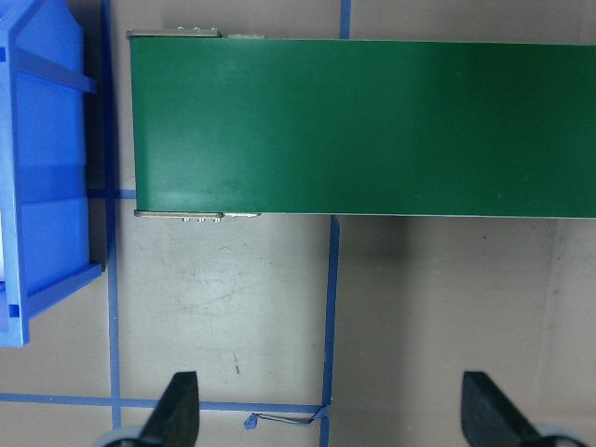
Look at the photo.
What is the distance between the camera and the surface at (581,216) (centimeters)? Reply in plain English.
Relative to the camera, the surface at (581,216) sits at a depth of 38.9 cm.
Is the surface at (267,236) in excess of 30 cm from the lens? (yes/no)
Yes
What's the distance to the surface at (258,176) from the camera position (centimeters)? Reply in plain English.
From the lens, the surface at (258,176) is about 38.5 cm away.
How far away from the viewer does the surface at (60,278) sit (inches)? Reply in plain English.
Seen from the camera, the surface at (60,278) lies at a depth of 15.7 in.
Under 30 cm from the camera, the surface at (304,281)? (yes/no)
No
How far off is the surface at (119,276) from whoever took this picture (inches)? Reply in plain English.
The depth of the surface at (119,276) is 18.5 in.
